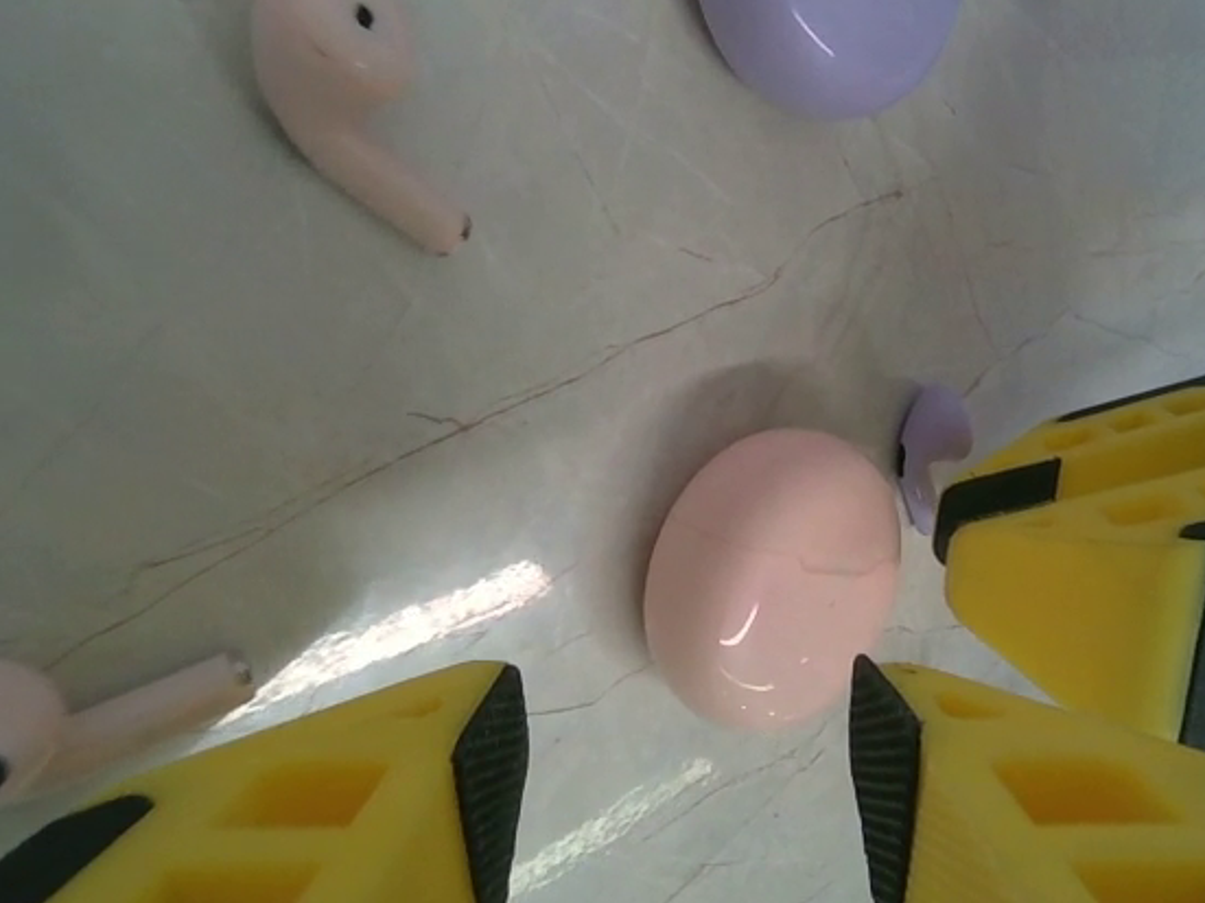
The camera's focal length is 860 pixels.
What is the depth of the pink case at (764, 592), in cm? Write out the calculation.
Actual size ≈ 4.7 cm
Edge pixels: (704, 713), (841, 439)
Apparent size = √((841 - 704)² + (713 - 439)²) = 306 px
Distance from the camera = focal length · actual size / apparent size = 860 · 4.7 / 306 = 13.2 cm
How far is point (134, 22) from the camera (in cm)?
7.9
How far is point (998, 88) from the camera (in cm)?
18.0
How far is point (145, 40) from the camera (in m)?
0.080
